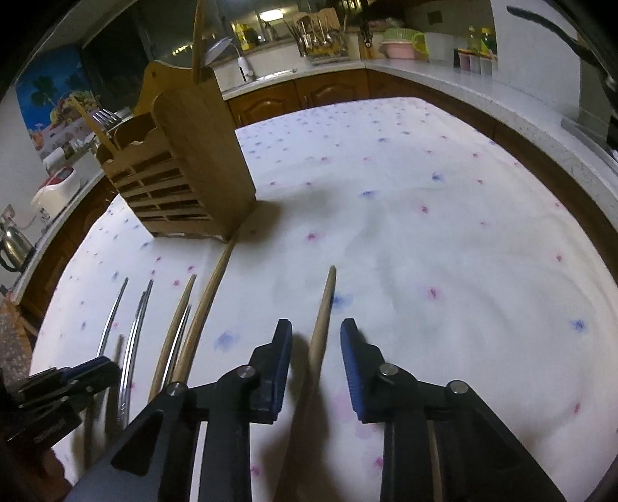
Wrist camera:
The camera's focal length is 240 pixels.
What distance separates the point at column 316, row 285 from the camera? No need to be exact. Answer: 15 centimetres
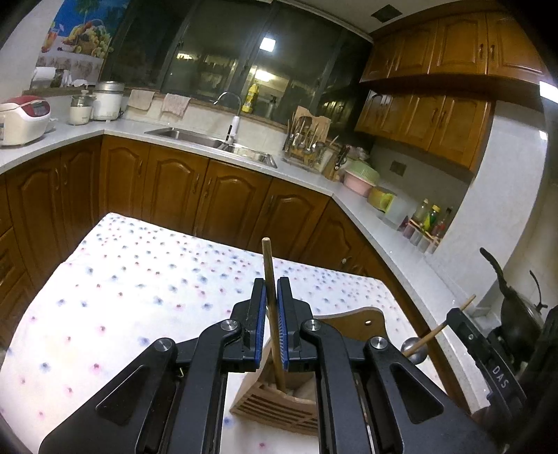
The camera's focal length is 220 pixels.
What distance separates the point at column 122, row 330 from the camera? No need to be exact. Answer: 22 centimetres
